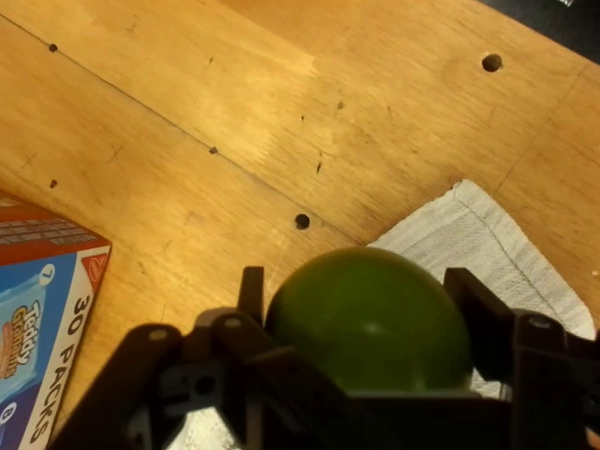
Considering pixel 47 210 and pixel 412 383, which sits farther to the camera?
pixel 47 210

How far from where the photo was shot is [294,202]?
0.274 meters

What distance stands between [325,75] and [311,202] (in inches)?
2.89

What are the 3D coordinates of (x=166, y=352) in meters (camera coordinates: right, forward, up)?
(-0.031, 0.105, -0.030)

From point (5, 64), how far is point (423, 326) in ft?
1.039

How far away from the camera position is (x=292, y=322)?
0.437 ft

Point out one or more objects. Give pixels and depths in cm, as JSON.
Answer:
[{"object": "smooth green pear-shaped avocado", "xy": [369, 325], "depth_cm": 12.8}]

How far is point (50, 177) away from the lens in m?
0.297

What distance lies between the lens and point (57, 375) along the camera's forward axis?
0.275m

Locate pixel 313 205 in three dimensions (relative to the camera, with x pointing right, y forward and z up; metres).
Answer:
(0.008, 0.273, 0.011)

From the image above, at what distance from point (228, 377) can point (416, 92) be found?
0.201 m

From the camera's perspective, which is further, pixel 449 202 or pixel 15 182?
pixel 15 182

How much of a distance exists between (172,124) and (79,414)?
22.4 cm

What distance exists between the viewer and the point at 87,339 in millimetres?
301

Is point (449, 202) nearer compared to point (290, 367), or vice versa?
point (290, 367)

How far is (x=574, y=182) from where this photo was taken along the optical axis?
0.821 ft

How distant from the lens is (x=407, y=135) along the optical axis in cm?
26.1

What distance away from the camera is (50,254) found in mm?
233
